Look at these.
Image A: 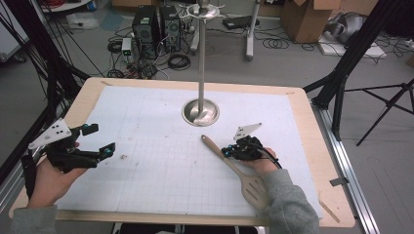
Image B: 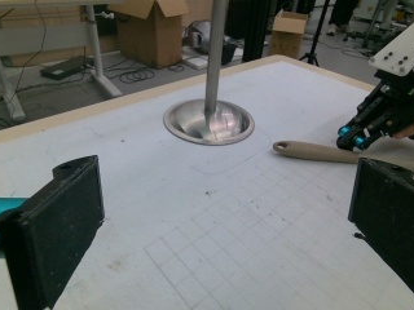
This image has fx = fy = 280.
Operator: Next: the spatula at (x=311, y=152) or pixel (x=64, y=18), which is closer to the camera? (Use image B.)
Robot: the spatula at (x=311, y=152)
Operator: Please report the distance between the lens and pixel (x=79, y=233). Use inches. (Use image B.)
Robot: 2.9 inches
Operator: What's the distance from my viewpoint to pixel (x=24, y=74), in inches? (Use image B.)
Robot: 81.2 inches
